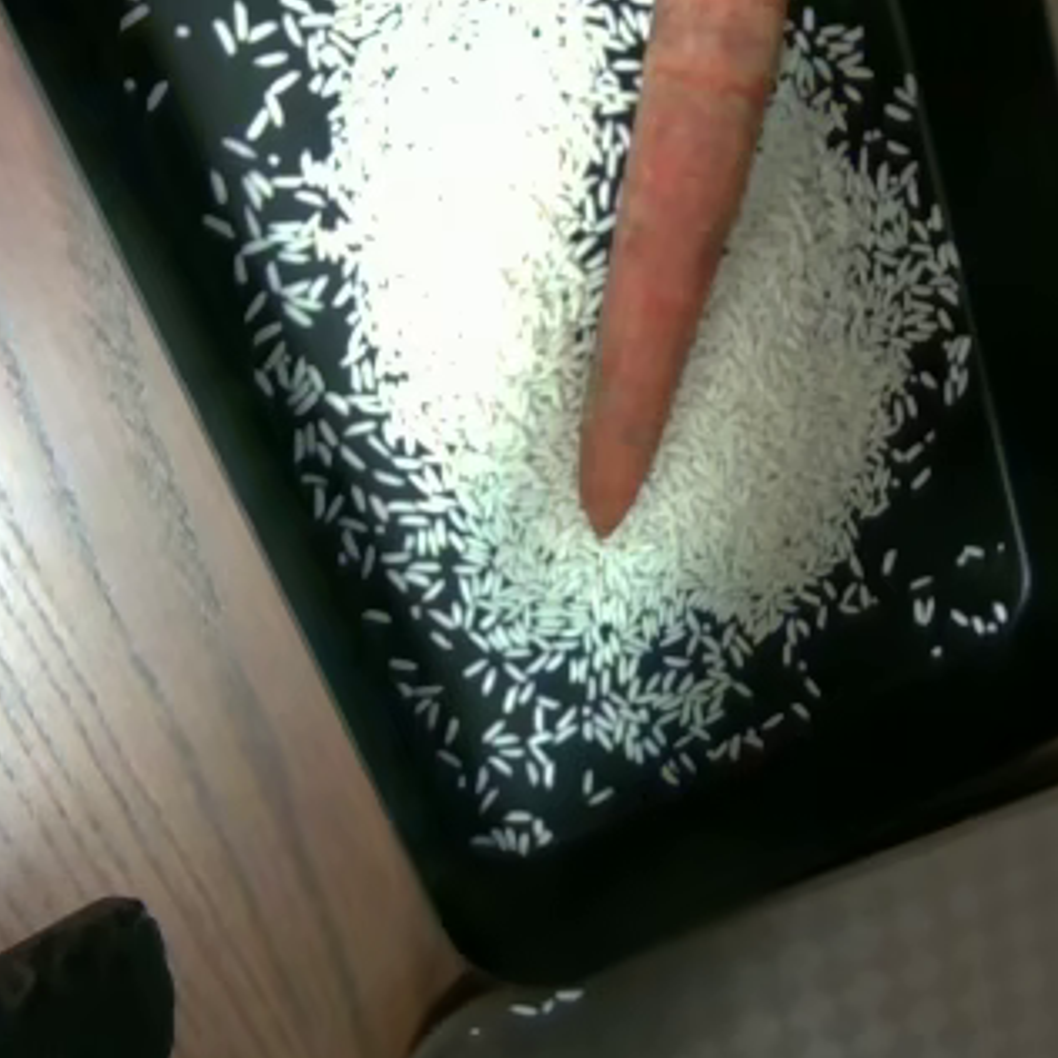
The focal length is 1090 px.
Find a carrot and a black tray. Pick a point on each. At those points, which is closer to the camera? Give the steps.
Carrot: at (711, 58), depth: about 21.5 cm
Black tray: at (875, 771), depth: about 28.7 cm
Compare the depths: 21.5 < 28.7
Closer: carrot
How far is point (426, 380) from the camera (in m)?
0.240
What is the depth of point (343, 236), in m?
0.228
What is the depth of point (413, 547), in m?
0.248
